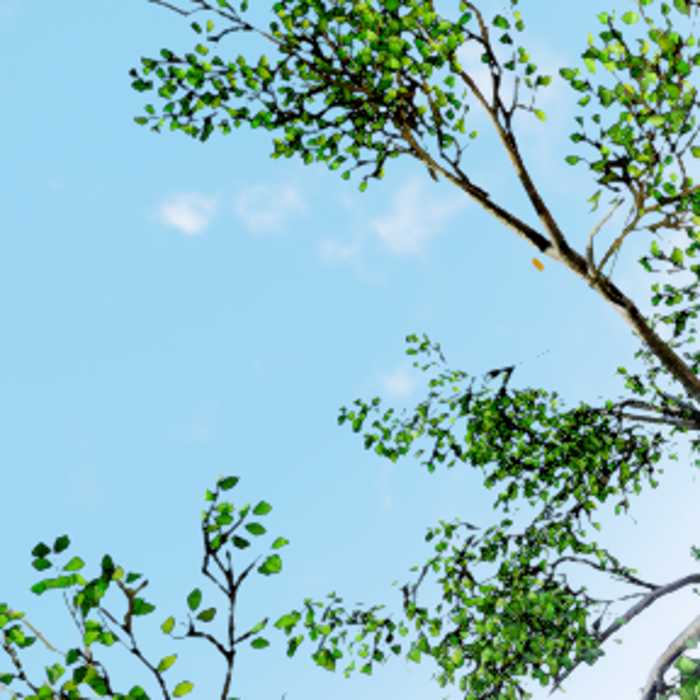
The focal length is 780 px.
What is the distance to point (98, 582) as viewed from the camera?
509cm

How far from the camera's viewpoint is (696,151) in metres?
6.23

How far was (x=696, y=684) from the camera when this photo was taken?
3909 millimetres

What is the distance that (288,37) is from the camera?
768 cm

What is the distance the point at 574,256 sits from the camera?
788 cm

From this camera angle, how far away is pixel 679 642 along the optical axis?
10529 millimetres
